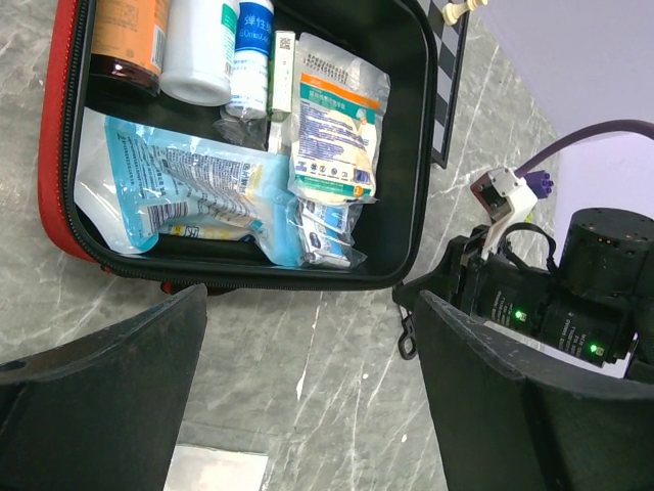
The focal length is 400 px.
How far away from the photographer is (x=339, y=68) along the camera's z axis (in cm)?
32.7

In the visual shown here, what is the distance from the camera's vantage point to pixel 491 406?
3.16 inches

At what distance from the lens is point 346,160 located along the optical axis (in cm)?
33.2

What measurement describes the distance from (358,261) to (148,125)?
191 mm

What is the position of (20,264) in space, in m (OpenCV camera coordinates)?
(-0.175, 0.009, 0.227)

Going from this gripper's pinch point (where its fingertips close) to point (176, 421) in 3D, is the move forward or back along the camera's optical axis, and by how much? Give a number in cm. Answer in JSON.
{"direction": "back", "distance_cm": 2.8}

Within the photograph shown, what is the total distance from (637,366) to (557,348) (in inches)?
2.23

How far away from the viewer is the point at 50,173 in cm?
18.7

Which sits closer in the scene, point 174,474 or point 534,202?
point 174,474

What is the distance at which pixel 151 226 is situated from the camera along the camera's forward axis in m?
0.238

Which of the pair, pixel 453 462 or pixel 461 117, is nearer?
pixel 453 462

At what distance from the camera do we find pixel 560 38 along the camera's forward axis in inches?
25.28

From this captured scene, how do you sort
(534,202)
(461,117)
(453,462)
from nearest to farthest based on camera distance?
(453,462)
(534,202)
(461,117)

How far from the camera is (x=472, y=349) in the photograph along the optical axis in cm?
9.0

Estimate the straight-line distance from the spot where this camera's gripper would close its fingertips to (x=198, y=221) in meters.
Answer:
0.151

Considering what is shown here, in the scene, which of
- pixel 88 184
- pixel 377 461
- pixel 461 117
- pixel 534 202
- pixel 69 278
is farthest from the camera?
pixel 461 117

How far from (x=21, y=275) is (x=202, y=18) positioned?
0.186 metres

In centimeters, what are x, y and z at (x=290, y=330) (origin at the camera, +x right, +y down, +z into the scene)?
(-3.1, 7.3, 35.6)

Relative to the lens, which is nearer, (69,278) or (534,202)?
(69,278)

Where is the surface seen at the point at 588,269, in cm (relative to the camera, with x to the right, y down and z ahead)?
(18.6, 1.5, 28.1)

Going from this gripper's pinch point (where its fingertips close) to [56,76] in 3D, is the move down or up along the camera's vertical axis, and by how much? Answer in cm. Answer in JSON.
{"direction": "up", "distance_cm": 10.1}

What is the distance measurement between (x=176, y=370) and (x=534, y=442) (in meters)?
0.097

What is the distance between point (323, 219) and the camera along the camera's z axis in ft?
1.086

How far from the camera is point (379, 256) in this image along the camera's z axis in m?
0.346

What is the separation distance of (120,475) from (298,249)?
230 millimetres

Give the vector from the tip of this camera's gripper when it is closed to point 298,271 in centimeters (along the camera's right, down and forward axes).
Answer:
(-1.1, -0.3, 10.5)

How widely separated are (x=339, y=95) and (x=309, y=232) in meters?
0.118
